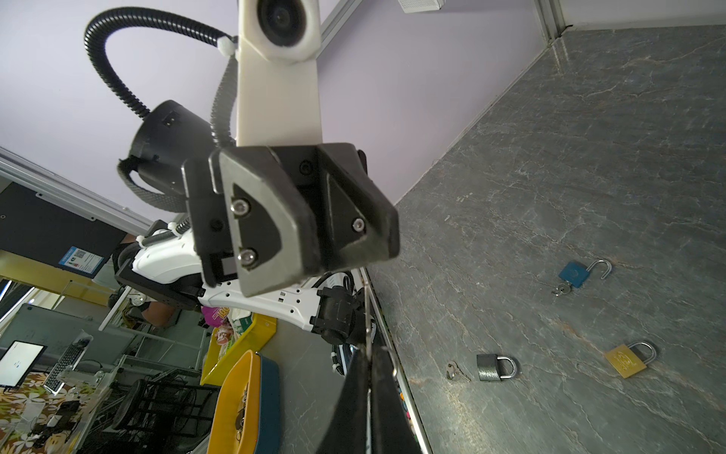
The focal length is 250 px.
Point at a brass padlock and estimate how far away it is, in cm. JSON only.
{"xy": [621, 356], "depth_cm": 27.9}
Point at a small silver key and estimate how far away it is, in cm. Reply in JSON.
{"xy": [452, 367], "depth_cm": 40.1}
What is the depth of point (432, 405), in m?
0.40
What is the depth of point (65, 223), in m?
0.61
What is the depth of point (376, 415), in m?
0.06
